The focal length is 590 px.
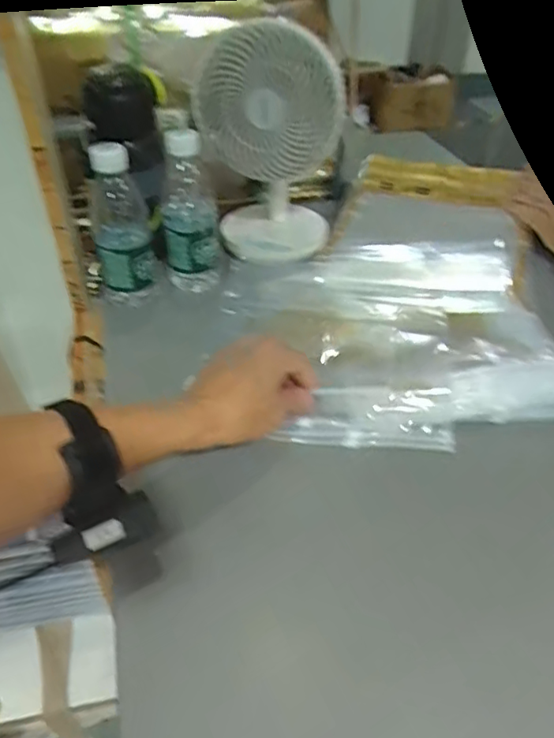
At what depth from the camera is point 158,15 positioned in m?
0.686

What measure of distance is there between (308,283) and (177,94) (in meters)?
0.290

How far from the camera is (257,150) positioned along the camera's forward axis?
655mm

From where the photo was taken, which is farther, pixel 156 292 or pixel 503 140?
pixel 503 140

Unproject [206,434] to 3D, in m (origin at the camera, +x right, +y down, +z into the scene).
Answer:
(-0.052, 0.048, 0.430)

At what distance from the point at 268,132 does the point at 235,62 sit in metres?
0.078

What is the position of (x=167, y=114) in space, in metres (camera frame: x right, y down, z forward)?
(-0.132, -0.308, 0.709)

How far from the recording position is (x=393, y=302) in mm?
634

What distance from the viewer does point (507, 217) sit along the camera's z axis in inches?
30.42

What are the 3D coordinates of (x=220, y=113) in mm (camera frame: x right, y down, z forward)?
(-63, -284, 649)

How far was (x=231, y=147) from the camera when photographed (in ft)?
2.198

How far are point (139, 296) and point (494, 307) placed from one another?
15.36 inches

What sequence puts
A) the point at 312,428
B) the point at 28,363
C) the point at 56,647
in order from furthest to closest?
the point at 28,363 > the point at 56,647 > the point at 312,428

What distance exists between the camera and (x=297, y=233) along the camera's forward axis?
2.438ft

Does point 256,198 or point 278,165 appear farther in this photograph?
point 256,198

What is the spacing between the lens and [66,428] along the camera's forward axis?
1.250 ft

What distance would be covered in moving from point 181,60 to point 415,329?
42.0 centimetres

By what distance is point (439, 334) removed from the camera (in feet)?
1.928

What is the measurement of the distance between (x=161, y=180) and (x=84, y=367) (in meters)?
0.223

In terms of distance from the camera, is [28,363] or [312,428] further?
[28,363]

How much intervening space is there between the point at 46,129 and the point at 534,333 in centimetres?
55.1

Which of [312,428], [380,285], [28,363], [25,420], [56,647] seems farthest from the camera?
[28,363]

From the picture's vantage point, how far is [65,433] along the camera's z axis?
0.379m
